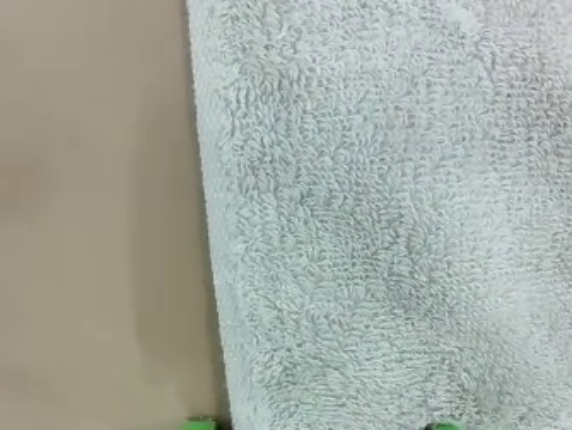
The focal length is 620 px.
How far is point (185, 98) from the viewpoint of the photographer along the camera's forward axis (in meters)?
0.124

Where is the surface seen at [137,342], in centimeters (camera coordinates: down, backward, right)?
(2.9, -13.9, -3.5)

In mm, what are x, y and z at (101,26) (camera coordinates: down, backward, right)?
(-39, -120, -38)

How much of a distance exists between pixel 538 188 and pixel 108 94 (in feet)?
0.304

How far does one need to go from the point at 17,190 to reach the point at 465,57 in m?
0.100

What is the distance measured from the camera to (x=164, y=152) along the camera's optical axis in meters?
0.127

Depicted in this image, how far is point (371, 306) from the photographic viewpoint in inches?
5.30

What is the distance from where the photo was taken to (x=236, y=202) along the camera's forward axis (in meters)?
0.129

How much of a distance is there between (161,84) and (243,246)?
3.8 centimetres

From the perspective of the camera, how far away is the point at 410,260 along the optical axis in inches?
5.17

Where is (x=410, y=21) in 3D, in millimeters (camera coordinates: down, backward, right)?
(-39, -118, 24)

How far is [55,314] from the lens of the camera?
138 mm

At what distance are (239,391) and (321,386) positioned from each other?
19 mm

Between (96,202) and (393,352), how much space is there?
0.074m

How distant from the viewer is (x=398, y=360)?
0.453ft

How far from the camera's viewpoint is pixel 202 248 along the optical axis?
0.132 meters

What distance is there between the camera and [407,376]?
0.456ft
